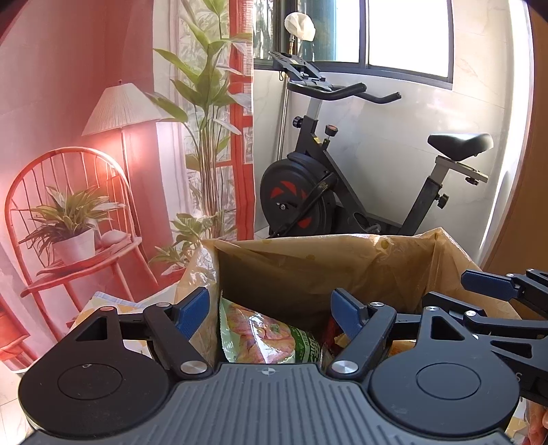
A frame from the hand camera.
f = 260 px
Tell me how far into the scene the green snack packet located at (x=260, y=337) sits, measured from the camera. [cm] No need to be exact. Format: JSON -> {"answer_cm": 23}
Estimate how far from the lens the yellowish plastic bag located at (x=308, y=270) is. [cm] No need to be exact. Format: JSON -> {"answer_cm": 29}
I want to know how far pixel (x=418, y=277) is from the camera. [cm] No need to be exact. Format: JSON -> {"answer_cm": 30}
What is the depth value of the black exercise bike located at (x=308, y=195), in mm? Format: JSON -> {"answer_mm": 1137}
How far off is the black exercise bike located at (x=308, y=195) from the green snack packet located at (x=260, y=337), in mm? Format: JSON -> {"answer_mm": 966}
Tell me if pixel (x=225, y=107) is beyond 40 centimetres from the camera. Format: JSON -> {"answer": true}
